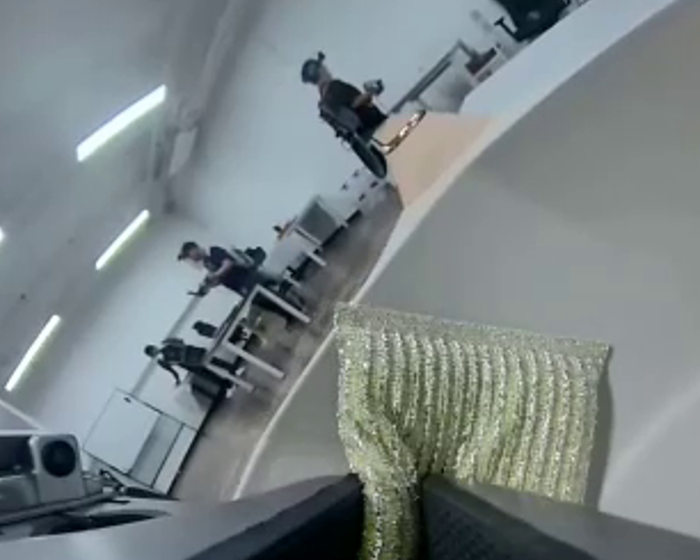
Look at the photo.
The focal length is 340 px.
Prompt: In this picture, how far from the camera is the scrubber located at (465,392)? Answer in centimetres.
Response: 10.1 centimetres.

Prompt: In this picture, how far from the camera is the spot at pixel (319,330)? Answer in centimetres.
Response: 329.4 centimetres.

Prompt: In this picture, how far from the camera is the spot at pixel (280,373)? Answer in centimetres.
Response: 330.7 centimetres.

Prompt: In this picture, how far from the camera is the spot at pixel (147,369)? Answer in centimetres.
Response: 512.6 centimetres.

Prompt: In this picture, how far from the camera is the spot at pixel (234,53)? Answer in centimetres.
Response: 399.1 centimetres.

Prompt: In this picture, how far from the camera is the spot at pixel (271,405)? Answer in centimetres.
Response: 315.2 centimetres.

